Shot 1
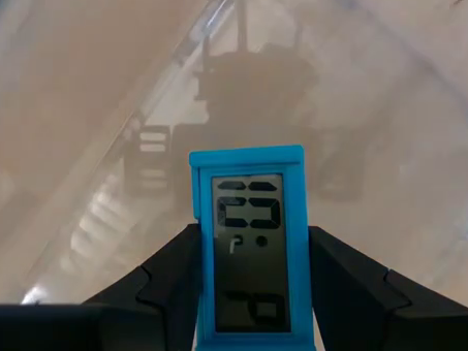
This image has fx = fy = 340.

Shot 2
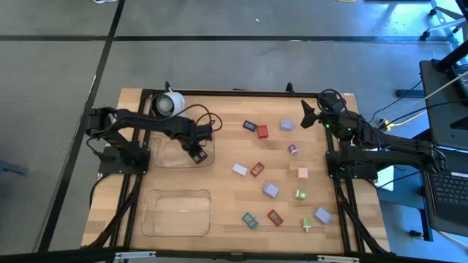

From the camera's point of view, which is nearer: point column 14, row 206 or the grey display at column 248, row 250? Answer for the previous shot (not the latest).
grey display at column 248, row 250
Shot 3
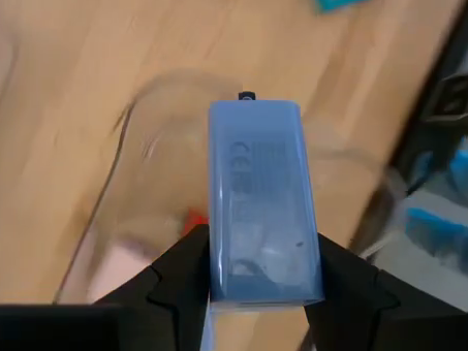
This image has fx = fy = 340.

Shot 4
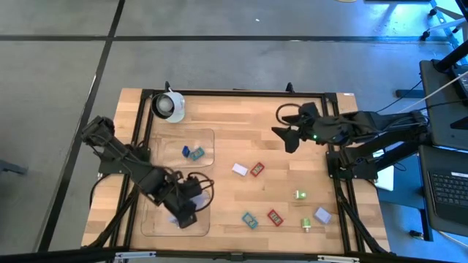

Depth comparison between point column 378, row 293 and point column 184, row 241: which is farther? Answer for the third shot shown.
point column 184, row 241
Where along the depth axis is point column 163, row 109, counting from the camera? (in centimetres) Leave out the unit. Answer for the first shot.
13.4
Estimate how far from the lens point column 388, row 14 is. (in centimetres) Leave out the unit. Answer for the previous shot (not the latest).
31.1
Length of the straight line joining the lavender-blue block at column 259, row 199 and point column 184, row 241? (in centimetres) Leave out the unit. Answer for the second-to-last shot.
2.4
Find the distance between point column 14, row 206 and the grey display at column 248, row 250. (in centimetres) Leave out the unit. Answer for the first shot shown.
11.2
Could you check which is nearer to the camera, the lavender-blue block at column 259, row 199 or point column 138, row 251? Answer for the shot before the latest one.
lavender-blue block at column 259, row 199
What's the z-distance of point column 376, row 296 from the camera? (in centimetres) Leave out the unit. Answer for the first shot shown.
6.3
